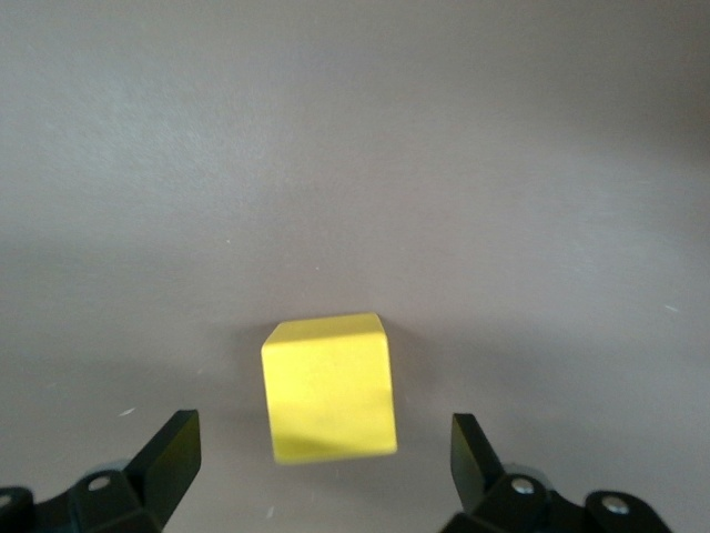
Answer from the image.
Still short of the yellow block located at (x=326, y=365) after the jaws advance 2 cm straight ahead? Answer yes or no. no
